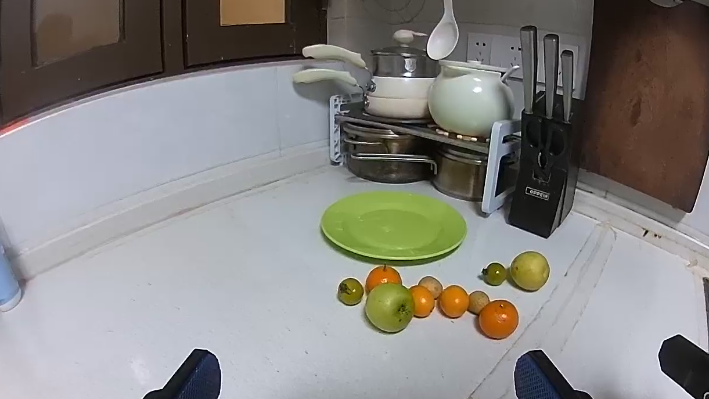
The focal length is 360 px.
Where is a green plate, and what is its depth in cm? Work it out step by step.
Location: (373, 225)
Endpoints: (321, 226), (465, 226)
Size in pixels = 465 − 321 = 144 px
Actual size ≈ 22.2 cm
Depth = focal length × actual size / size in pixels = 360 × 22.2 / 144 = 55.5 cm
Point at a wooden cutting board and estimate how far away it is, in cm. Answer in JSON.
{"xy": [657, 125], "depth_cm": 45.4}
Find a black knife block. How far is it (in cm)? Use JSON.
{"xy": [550, 143], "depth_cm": 47.3}
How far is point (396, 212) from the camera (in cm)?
60.7
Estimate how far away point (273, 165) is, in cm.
72.8
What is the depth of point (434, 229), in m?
0.555
